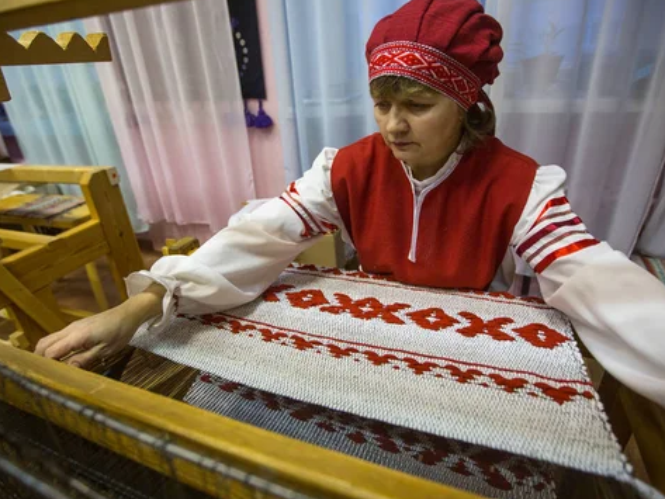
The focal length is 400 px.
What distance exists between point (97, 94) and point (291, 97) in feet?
4.42

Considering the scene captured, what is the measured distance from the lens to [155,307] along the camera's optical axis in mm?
799

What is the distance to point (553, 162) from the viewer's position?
170 centimetres

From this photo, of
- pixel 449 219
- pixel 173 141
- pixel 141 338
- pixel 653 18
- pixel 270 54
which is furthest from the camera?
pixel 173 141

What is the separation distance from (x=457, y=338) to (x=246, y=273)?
482 millimetres

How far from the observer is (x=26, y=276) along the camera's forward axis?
1229 millimetres

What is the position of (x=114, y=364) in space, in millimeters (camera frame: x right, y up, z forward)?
(-436, -231, 786)

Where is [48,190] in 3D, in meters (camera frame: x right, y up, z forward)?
(-2.10, 0.43, 2.93)

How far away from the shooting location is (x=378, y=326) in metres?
0.82

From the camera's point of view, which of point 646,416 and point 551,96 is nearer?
point 646,416

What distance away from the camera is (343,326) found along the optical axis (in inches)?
32.7

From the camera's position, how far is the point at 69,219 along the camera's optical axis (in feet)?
6.25

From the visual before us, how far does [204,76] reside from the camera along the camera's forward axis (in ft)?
6.92

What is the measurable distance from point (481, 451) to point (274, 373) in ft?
1.27

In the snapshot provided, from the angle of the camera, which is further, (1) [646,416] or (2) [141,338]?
(2) [141,338]

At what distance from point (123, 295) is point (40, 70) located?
1.80m

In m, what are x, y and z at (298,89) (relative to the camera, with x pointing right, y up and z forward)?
(-0.16, 0.76, 1.90)

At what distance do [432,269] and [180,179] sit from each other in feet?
6.46

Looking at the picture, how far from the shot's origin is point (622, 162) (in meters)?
1.64

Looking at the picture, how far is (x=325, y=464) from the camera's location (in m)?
0.38

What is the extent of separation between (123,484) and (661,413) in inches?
31.8

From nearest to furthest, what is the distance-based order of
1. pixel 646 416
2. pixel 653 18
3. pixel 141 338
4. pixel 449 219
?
1. pixel 646 416
2. pixel 141 338
3. pixel 449 219
4. pixel 653 18

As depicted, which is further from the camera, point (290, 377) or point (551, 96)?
point (551, 96)
